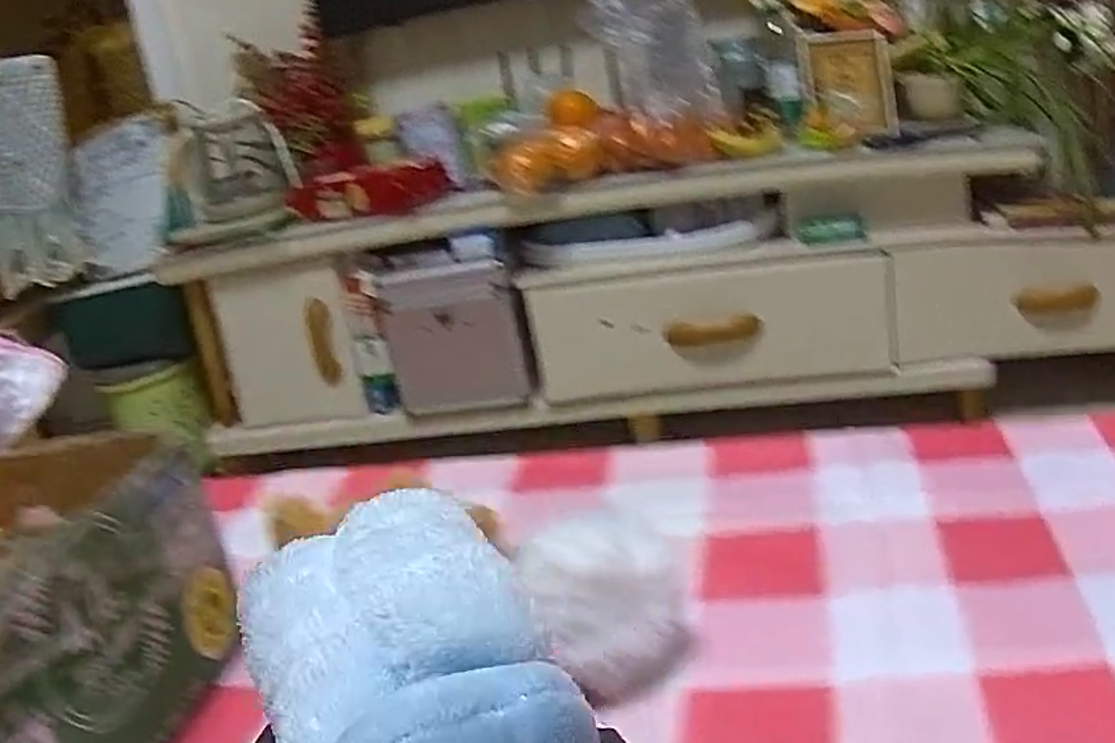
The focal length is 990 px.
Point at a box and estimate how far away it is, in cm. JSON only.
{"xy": [74, 627], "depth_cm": 31.2}
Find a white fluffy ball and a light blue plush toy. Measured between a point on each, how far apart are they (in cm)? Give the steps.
White fluffy ball: pixel (609, 607), depth: about 33.7 cm
Light blue plush toy: pixel (424, 719), depth: about 11.3 cm
Gap across the image: about 6.0 cm
Depth gap = 33.7 - 11.3 = 22.4 cm
Straight-line distance = sqrt(gap across the image^2 + depth gap^2) = sqrt(6.0^2 + 22.4^2) = 23.2 cm
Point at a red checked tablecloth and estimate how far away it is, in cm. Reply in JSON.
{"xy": [1025, 627], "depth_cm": 31.9}
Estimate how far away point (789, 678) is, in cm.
33.0
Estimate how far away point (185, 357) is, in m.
1.70
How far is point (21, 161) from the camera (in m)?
1.53
